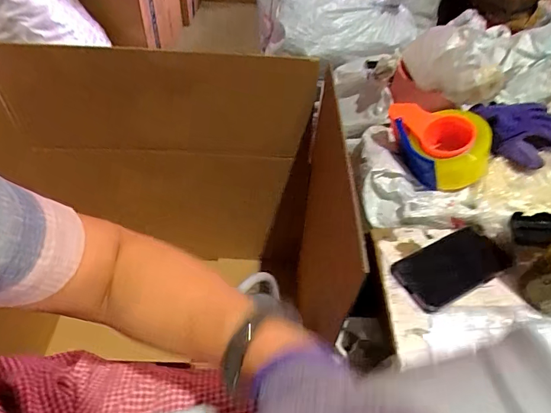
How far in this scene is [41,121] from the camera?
0.938 metres

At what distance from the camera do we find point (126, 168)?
1.023 m

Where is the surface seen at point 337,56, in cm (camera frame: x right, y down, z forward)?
(14.8, -35.6, 95.5)

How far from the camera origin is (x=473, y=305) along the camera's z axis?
1.720ft

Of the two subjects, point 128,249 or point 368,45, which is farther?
point 368,45

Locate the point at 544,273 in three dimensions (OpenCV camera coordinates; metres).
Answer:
(0.343, 0.085, 0.507)

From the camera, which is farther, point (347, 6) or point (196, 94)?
point (347, 6)

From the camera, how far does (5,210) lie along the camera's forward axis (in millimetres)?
266

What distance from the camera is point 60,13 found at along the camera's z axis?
1.519 m

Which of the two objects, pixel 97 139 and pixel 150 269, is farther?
pixel 97 139

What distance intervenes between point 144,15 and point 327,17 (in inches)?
50.89

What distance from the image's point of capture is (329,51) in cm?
96.3

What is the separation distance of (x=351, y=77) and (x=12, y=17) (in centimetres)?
120.2

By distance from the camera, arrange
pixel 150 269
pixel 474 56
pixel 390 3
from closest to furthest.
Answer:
pixel 150 269 < pixel 474 56 < pixel 390 3

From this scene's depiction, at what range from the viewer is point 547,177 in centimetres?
60.9

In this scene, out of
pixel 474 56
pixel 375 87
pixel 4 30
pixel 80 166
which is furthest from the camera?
pixel 4 30

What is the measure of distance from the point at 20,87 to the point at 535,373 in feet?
3.401

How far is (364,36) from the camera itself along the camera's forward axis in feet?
3.087

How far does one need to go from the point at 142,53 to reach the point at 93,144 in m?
0.313

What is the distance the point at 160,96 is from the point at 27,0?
920 mm

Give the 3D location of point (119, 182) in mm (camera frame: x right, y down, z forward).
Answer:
(-399, -62, 1046)

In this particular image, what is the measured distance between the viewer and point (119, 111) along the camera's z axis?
35.61 inches

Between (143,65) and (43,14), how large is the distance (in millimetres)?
913
